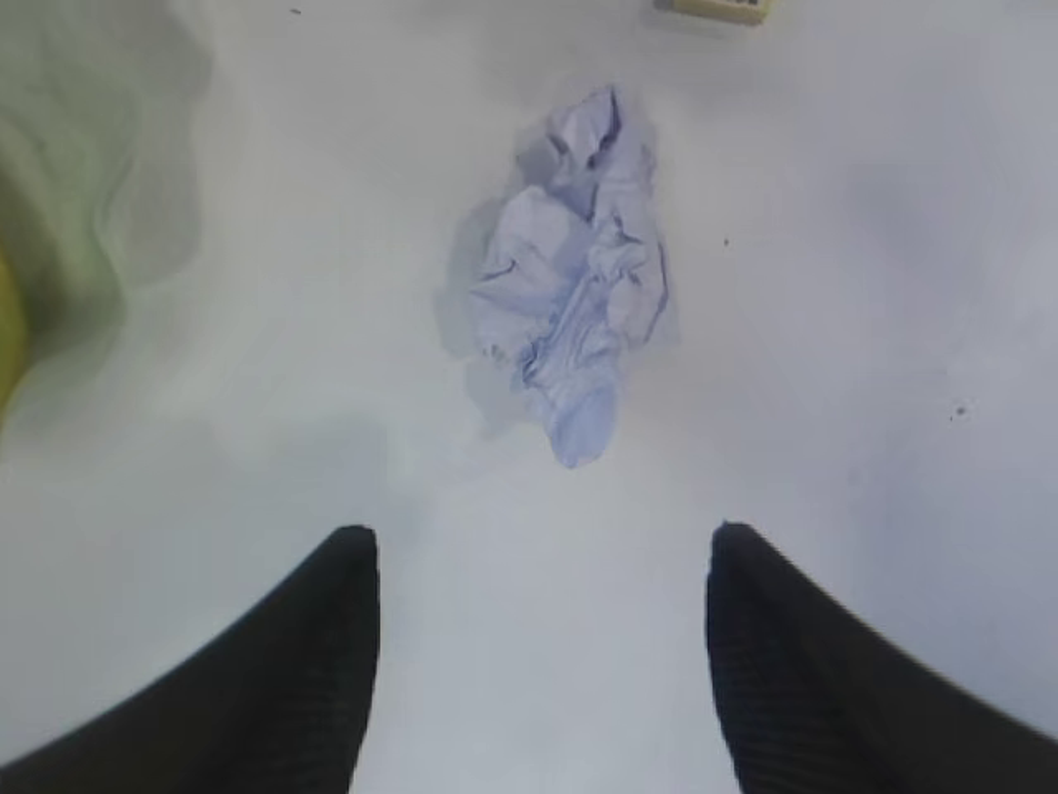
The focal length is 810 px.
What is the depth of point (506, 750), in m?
0.304
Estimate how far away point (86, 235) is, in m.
0.312
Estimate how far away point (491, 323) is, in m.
0.264
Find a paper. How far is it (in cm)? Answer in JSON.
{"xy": [571, 290], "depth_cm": 25.7}
